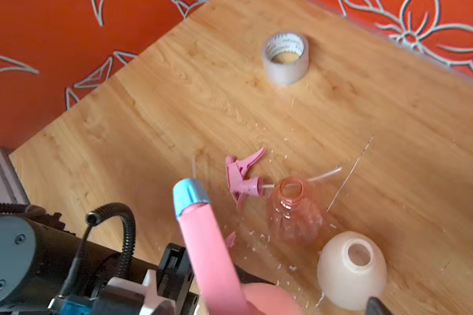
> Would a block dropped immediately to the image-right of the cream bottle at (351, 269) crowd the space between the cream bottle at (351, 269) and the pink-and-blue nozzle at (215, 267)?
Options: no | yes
no
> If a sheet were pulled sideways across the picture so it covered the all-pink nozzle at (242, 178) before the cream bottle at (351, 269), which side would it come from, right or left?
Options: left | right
left
